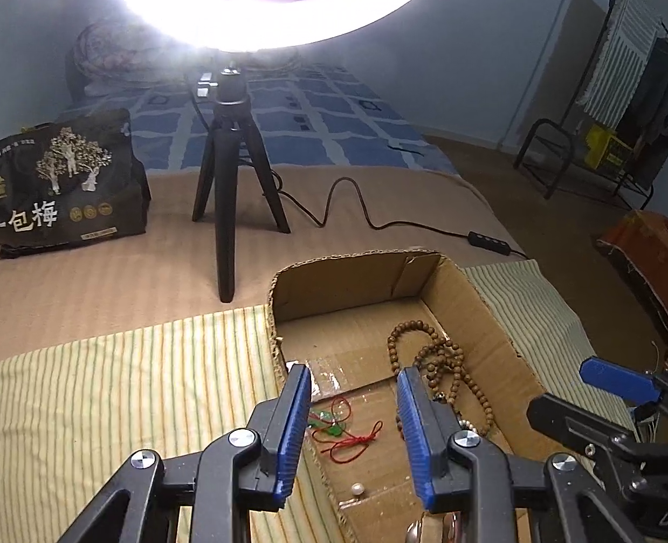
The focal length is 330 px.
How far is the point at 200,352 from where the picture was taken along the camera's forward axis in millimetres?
255

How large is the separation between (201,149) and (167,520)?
57.8 centimetres

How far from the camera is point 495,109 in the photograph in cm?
168.0

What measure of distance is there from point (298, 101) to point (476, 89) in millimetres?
1330

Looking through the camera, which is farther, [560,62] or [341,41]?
[560,62]

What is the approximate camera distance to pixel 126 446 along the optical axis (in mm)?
186

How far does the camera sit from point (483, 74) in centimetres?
150.6

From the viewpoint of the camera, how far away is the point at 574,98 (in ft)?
4.08

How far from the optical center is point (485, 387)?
0.857 feet

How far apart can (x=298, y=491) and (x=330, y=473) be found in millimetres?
26

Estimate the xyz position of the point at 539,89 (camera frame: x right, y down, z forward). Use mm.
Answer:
(1275, -1186, 1585)

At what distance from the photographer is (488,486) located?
2.21 inches

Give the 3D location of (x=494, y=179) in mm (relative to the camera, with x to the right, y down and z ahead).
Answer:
(800, -478, 1500)

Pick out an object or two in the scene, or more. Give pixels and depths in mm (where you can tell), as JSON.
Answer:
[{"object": "dark snack bag", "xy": [56, 187]}, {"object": "loose pearl", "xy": [357, 488], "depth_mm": 196}, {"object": "red-corded green pendant", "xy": [332, 425], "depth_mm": 229}, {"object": "open cardboard box", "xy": [477, 304], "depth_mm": 271}, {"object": "red-strapped watch", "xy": [432, 539], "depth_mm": 164}, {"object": "black tripod", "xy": [231, 178], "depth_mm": 267}]

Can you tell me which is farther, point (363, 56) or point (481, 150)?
point (481, 150)

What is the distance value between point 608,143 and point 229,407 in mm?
2282

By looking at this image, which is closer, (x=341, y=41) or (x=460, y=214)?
(x=460, y=214)

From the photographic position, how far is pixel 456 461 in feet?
0.23
